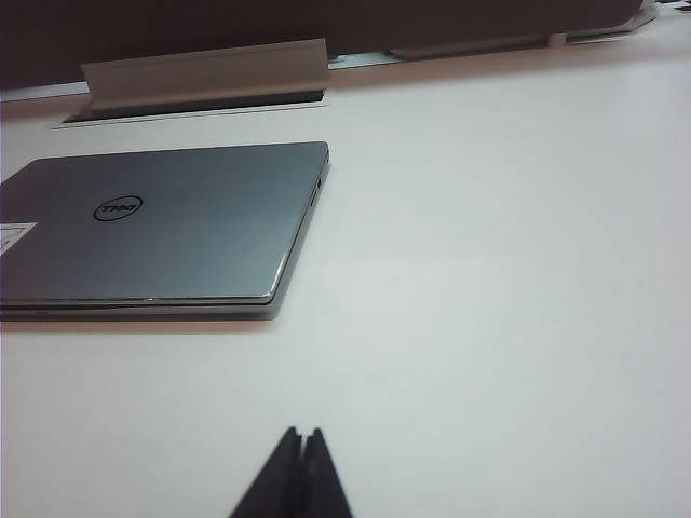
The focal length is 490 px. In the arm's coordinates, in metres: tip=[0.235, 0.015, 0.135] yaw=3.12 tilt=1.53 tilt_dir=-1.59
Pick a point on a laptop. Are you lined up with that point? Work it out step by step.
Laptop: pixel (180, 234)
Spot straight below the gripper: below the picture
Error right in the picture ≈ -0.136 m
Error up in the picture ≈ 0.255 m
Picture right, in the arm's axes = (cos(yaw), sin(yaw)) = (cos(3.12), sin(3.12)) = (-1.000, 0.022)
Picture up, in the arm's axes = (-sin(yaw), cos(yaw)) = (-0.022, -1.000)
Move = error right × picture right + error up × picture up = -0.136 × (-1.000, 0.022) + 0.255 × (-0.022, -1.000) = (0.130, -0.258) m
Target = tip + move = (0.235, 0.015) + (0.130, -0.258) = (0.365, -0.243) m
Length of the move = √(0.130² + (-0.258)²) = 0.289 m
Lined up (within 0.02 m)? 0.289 ≥ 0.02, so no
